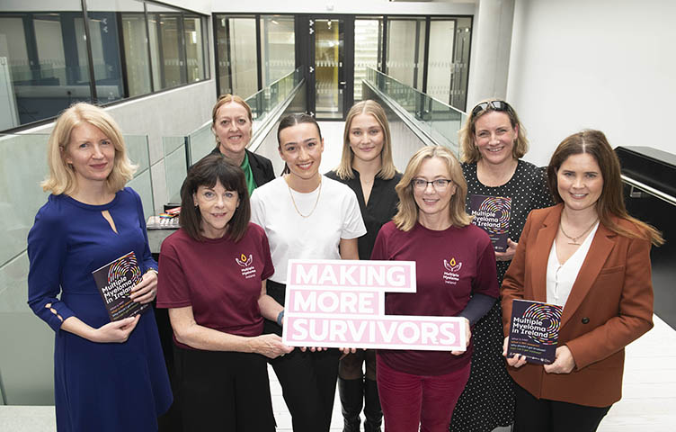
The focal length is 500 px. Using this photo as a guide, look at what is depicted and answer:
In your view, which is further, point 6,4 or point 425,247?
point 6,4

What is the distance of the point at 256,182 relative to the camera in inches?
133

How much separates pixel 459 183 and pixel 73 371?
5.69 ft

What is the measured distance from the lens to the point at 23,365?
3145 millimetres

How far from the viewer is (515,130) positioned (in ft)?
8.24

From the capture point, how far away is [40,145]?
363 centimetres

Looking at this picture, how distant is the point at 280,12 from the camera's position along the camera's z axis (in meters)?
14.8

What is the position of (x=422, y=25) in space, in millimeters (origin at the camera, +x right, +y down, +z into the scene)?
(2546, -5698, 14906)

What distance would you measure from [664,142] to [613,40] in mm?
2138

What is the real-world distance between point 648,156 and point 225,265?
3906mm

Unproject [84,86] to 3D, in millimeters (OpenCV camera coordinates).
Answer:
(-3583, -1827, 7043)

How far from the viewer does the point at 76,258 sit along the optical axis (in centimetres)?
189

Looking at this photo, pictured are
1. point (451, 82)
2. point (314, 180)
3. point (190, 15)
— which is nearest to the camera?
point (314, 180)

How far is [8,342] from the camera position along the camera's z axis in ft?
10.4

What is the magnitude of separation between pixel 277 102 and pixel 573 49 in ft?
17.7

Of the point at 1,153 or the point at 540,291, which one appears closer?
the point at 540,291

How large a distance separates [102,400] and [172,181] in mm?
2124

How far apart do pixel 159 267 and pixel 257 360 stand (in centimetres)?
55

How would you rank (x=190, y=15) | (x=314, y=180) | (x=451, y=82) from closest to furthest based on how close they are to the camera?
(x=314, y=180) < (x=190, y=15) < (x=451, y=82)

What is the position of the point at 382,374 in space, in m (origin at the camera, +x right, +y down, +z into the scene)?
(0.19, 0.69, 2.17)

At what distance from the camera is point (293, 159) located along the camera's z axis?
7.37 ft

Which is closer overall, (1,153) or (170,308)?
(170,308)

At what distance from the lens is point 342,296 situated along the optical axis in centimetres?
197
